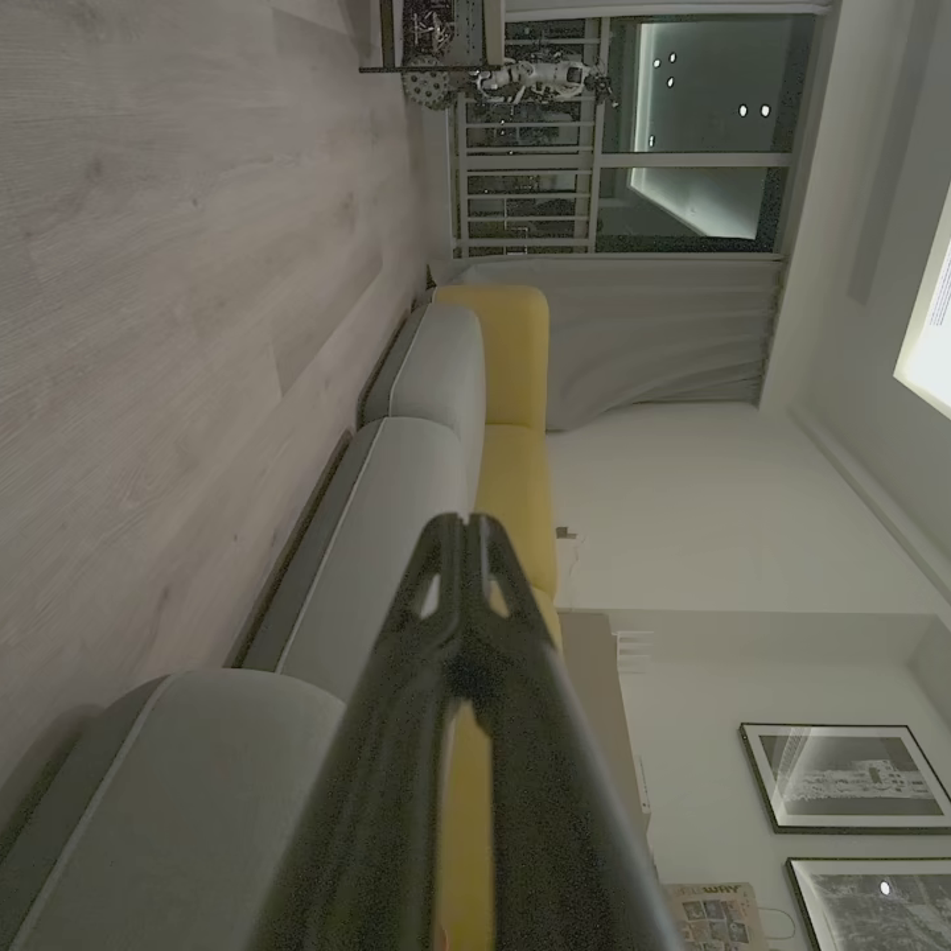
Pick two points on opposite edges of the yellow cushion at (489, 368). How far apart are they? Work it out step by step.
Actual size: about 63.2 cm
Edges: (488, 421), (493, 285)
Apparent size = sqrt((493 - 488)^2 + (421 - 285)^2) = 136 px
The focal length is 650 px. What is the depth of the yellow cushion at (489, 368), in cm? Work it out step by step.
Depth = focal length * actual size / apparent size = 650 * 63.2 / 136 = 302.1 cm
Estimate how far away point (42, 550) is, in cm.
66.9
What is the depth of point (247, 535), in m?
1.198
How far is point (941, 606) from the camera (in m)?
2.587
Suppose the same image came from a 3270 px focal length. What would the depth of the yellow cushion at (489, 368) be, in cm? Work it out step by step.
Depth = focal length * actual size / apparent size = 3270 * 63.2 / 136 = 1519.6 cm
